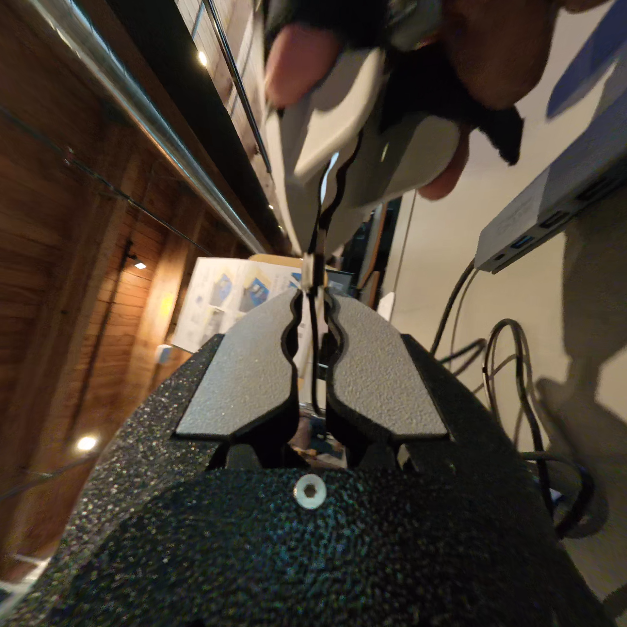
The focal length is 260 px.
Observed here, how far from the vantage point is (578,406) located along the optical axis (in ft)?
0.334

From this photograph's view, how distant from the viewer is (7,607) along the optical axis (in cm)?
176.9

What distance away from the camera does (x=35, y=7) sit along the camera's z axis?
52.56 inches

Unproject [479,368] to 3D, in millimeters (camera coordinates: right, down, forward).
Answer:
(108, 36, 171)

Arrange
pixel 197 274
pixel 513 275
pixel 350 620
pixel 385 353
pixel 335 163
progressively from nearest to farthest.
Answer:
1. pixel 350 620
2. pixel 385 353
3. pixel 335 163
4. pixel 513 275
5. pixel 197 274

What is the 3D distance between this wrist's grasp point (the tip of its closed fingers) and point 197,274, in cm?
77.5

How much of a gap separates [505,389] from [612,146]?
0.114 metres

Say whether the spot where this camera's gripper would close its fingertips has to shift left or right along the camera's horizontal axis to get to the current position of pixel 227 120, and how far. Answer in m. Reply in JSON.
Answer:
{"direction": "left", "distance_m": 0.841}

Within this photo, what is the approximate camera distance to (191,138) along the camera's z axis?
2.975 metres

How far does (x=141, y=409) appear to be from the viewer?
69 millimetres

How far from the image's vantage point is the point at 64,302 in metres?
2.334

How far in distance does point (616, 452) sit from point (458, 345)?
12.4 centimetres

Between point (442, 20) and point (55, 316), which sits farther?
point (55, 316)

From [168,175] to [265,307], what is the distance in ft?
13.843

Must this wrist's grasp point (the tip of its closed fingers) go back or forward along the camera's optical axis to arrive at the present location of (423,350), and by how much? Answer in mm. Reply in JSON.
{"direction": "back", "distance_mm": 54}

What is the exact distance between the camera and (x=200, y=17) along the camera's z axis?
330.3 centimetres

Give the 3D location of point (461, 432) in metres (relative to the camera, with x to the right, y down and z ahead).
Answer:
(0.037, 0.029, 0.065)

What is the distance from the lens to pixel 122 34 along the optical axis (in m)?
1.963

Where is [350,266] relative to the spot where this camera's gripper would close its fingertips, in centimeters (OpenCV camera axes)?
(37.2, -46.2, 252.0)

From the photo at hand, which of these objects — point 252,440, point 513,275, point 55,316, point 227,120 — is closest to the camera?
point 252,440

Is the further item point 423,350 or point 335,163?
point 335,163

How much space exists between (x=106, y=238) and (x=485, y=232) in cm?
305.1

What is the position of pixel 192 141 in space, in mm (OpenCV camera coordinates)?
(-1392, -1976, 3017)

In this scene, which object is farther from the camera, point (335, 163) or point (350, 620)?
point (335, 163)

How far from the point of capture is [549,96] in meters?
0.165

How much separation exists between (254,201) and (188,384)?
182.48 inches
